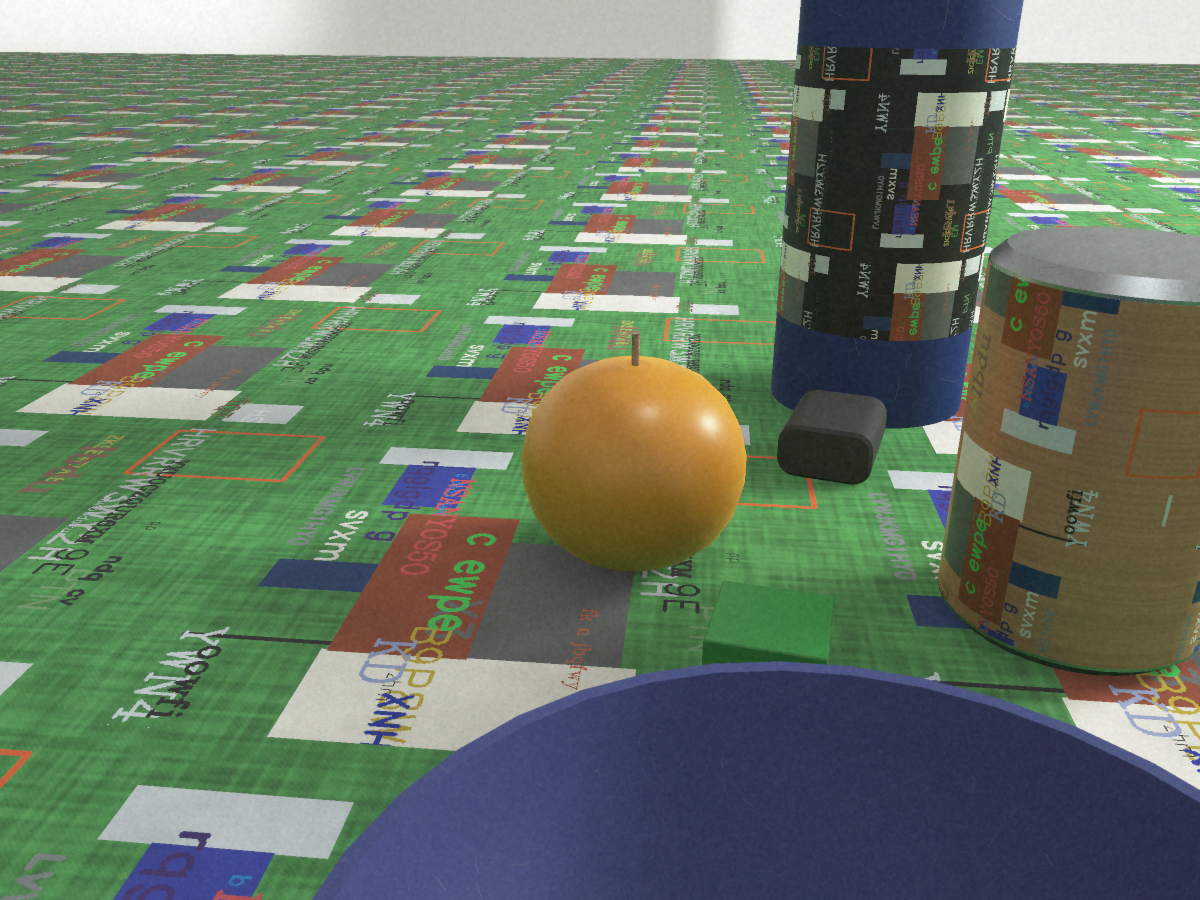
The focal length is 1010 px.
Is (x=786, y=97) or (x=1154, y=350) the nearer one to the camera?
(x=1154, y=350)

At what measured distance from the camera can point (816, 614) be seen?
25.1cm

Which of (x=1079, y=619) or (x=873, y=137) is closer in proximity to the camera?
(x=1079, y=619)

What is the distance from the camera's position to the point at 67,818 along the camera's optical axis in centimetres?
22.6

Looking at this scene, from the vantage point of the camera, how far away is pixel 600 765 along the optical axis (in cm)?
18.7

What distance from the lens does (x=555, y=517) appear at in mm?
305

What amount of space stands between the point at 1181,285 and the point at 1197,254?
0.04 meters

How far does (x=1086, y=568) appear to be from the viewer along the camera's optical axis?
0.861ft

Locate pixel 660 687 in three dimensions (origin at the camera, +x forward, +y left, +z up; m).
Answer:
(0.191, -0.011, -0.045)

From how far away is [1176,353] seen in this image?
0.777 feet

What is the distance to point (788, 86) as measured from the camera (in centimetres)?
266.2

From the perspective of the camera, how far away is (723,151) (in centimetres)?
135.9

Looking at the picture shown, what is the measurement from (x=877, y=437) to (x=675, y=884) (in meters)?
0.24

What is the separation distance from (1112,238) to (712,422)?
0.397 feet

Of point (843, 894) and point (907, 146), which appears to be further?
point (907, 146)

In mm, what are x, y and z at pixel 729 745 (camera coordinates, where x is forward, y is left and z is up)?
(195, -25, -57)

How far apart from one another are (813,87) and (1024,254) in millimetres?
182
